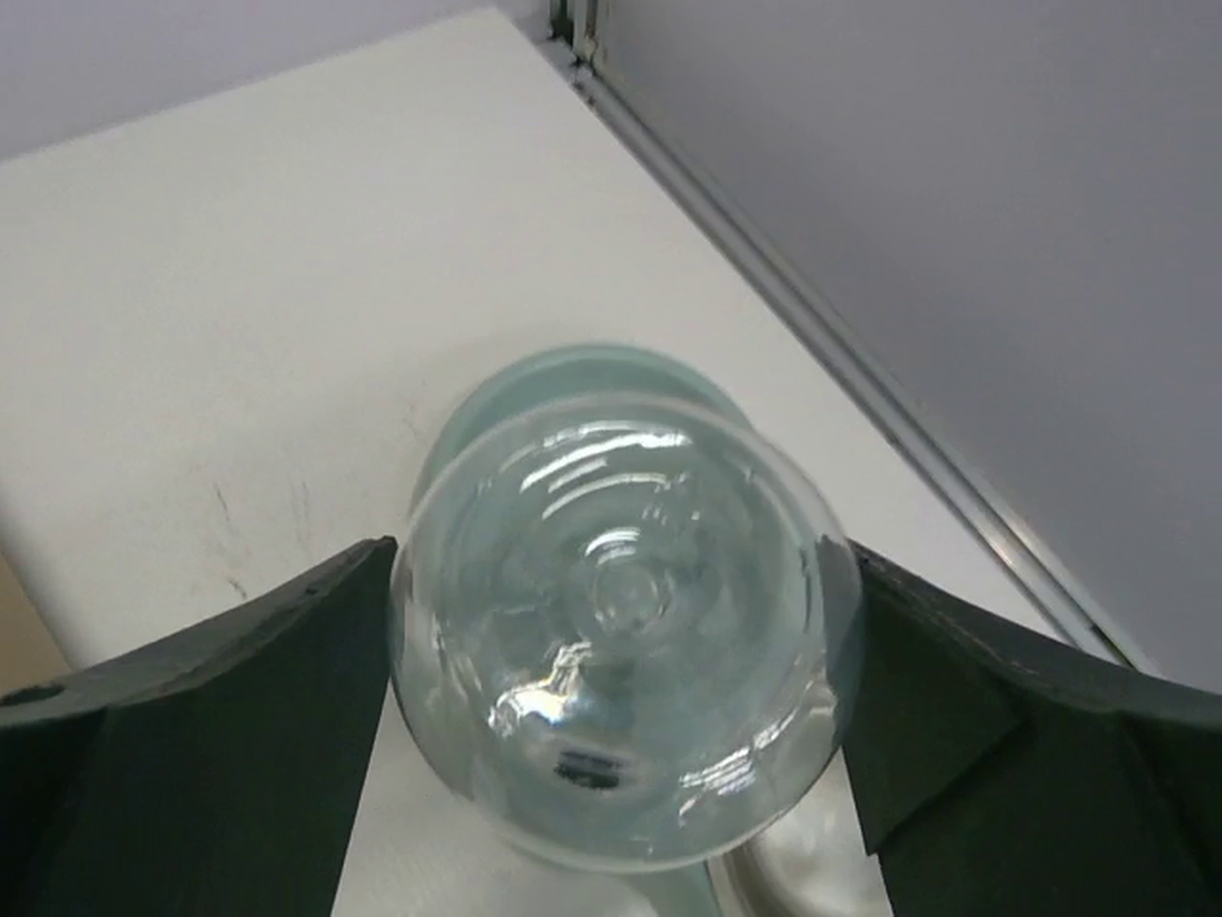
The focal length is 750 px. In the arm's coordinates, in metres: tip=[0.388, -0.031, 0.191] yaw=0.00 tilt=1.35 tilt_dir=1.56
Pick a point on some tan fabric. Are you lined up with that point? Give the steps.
Tan fabric: at (31, 658)
Where the gripper would land, going straight down: (606, 556)
Offset right in the image ≈ -0.189 m
Offset up in the image ≈ 0.004 m
Image right, in the arm's axes = (cos(yaw), sin(yaw)) = (cos(0.00), sin(0.00)) = (1.000, 0.000)
Image up, in the arm's axes = (-sin(yaw), cos(yaw)) = (0.000, 1.000)
Move = offset right · image right + offset up · image up = -0.189 · (1.000, 0.000) + 0.004 · (0.000, 1.000) = (-0.189, 0.004) m
Target = tip + move = (0.388, -0.031) + (-0.189, 0.004) = (0.199, -0.027) m
Length of the move = √((-0.189)² + 0.004²) = 0.189 m
Lined up (within 0.02 m)? 0.189 ≥ 0.02, so no
